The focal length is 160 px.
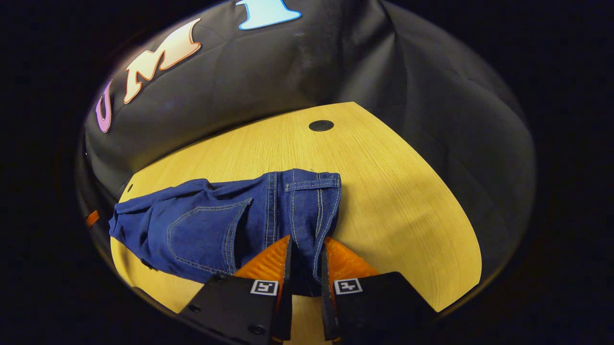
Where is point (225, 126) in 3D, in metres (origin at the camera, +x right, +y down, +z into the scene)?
(-0.235, -0.212, 0.413)

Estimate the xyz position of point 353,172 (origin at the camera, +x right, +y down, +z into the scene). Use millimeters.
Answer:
(68, -23, 202)

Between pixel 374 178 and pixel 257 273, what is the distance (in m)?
0.18

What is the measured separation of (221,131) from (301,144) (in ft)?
1.01

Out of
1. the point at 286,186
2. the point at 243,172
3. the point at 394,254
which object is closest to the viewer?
the point at 394,254

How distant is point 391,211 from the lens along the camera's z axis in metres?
0.15

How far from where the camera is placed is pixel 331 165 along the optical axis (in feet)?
0.72

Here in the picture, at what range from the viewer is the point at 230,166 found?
10.43 inches

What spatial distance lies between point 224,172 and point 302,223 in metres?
0.19

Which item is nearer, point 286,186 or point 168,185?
point 286,186

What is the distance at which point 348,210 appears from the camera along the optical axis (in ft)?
0.54

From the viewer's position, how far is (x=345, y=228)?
5.88 inches

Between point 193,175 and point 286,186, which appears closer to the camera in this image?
point 286,186

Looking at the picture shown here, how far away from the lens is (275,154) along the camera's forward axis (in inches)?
10.44

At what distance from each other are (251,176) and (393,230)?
208 millimetres

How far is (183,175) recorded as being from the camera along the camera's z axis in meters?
0.28

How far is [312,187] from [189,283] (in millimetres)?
205

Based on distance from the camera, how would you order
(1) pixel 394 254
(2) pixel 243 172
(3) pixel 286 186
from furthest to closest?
(2) pixel 243 172 → (3) pixel 286 186 → (1) pixel 394 254

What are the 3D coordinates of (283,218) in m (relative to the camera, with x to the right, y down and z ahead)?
(-0.018, 0.034, 0.149)

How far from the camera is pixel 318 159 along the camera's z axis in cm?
23.2

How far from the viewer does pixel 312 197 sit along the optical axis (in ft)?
0.51

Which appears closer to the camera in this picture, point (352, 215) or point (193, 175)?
point (352, 215)

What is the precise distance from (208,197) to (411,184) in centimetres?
26.9
